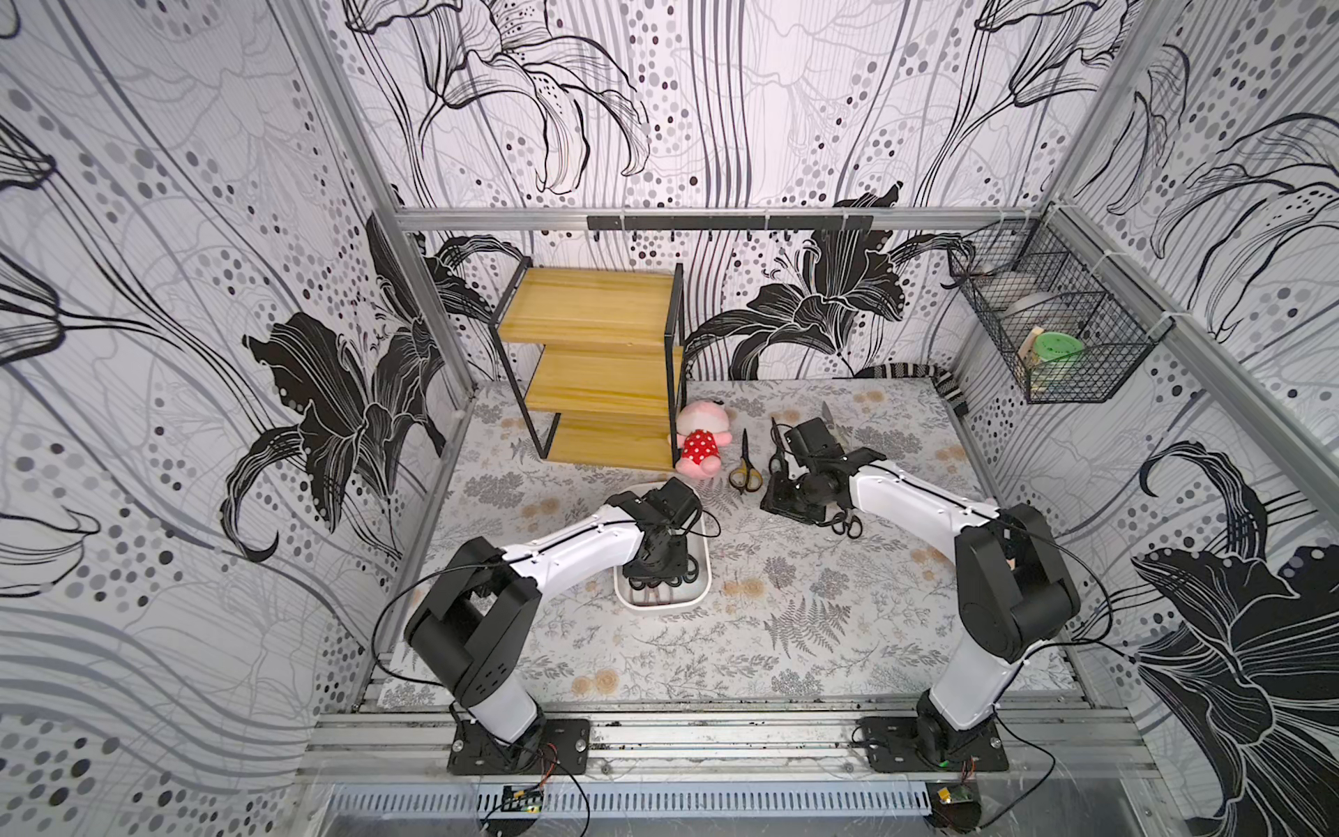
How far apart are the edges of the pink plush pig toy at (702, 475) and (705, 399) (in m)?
0.166
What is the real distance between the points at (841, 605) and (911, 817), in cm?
29.7
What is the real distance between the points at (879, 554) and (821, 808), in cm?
41.8
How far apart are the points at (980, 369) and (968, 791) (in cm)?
84.1
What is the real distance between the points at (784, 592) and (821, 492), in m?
0.285
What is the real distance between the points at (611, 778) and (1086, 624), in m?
0.815
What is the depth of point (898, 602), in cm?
89.6
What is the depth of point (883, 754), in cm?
74.0
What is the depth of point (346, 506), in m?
0.841
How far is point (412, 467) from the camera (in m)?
1.044
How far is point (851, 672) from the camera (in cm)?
82.1
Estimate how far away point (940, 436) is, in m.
1.137
